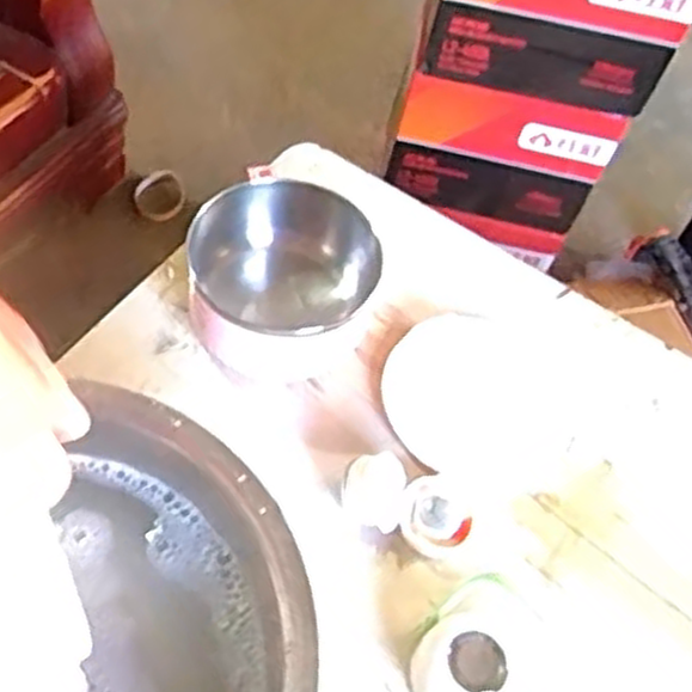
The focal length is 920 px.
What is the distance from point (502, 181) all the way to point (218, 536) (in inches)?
27.12

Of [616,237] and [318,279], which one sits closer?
[318,279]

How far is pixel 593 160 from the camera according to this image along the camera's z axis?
1.06 meters

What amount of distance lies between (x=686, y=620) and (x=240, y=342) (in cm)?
36.8

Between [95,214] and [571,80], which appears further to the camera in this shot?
[95,214]

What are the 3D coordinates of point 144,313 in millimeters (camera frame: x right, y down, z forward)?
(-163, -26, 733)

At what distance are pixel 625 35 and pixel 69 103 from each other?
0.66m

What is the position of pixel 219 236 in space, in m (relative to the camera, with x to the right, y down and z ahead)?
(-0.095, -0.083, 0.682)

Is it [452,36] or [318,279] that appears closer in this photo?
[318,279]

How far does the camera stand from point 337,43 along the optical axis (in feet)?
5.24

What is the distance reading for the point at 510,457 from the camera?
2.292 feet

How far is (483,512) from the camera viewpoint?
0.68 meters

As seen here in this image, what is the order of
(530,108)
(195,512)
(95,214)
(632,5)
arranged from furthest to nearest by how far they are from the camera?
(95,214) → (530,108) → (632,5) → (195,512)

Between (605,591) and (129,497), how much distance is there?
0.33 m

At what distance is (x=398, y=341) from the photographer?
74.3cm

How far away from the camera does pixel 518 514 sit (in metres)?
0.68

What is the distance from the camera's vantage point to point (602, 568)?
66.5 centimetres

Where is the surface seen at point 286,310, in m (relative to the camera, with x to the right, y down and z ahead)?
(-0.049, -0.030, 0.749)

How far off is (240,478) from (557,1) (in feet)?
2.03

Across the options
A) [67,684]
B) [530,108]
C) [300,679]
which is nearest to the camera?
[67,684]

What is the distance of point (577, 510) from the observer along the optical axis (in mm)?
683

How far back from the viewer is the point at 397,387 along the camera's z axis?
719 mm

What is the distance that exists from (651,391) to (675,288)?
51.4 cm
